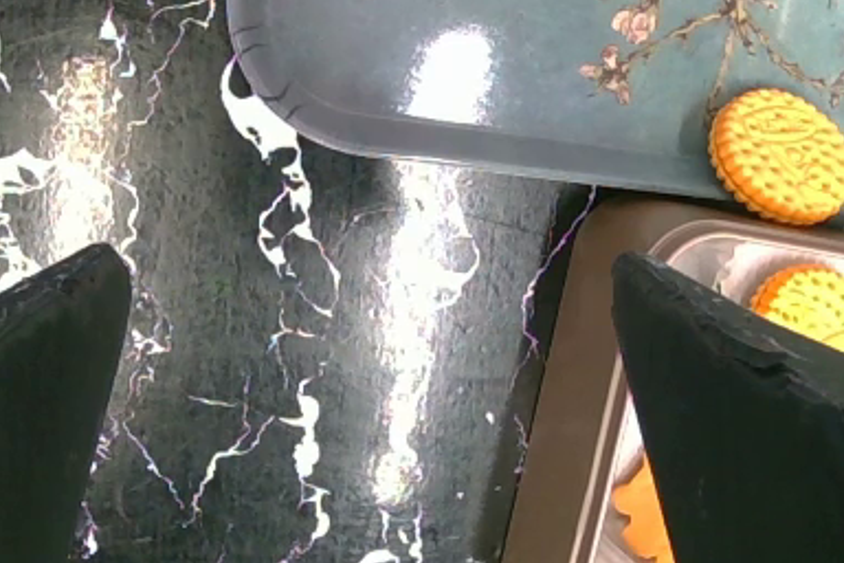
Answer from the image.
Operator: Sharing only one half of the picture, right or left, which half would mostly leave out the round orange cookie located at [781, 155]?
Robot: Left
Operator: Would the round orange cookie be on the right or left hand side of a person looking over the camera's shoulder?
Robot: Right
